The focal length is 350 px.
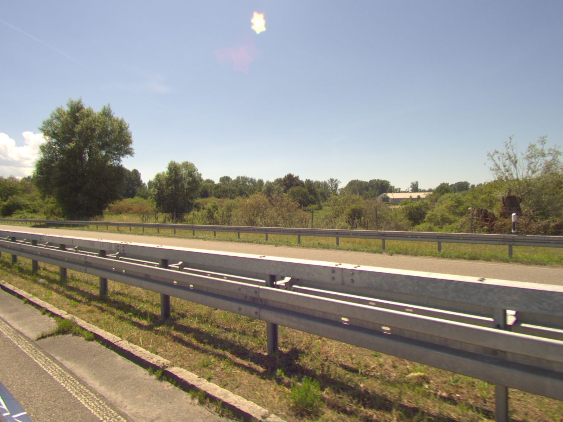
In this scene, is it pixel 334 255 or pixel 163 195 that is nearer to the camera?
pixel 334 255

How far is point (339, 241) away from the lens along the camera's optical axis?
54.0 feet

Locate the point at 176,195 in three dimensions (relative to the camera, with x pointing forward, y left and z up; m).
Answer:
(60.39, 18.27, 2.61)

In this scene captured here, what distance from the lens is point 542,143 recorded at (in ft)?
65.6

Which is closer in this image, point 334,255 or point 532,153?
point 334,255

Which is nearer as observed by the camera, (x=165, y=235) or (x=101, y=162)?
(x=165, y=235)

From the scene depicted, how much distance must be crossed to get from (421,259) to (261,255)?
5.28 metres

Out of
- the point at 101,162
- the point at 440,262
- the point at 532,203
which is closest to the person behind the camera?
the point at 440,262

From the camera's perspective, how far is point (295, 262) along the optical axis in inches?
425

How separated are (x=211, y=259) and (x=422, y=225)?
61.3 ft

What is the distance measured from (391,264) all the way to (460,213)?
2311cm

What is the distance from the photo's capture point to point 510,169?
20.5 meters

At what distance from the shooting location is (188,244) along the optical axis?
17989 mm

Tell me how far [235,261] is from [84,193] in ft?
121

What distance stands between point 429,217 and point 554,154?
9997 mm

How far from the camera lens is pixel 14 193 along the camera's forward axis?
76364mm

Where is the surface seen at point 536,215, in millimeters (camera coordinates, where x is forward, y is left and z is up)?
(20412, -14436, -219)

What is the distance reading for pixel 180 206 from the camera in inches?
2298

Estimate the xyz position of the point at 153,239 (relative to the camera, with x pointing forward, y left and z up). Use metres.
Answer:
(22.40, 8.24, -1.77)

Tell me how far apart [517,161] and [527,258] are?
41.2 ft

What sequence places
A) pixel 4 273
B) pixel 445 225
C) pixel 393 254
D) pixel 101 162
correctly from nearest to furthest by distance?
pixel 4 273 < pixel 393 254 < pixel 445 225 < pixel 101 162

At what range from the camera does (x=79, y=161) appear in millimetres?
41780

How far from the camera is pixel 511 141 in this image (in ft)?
67.4
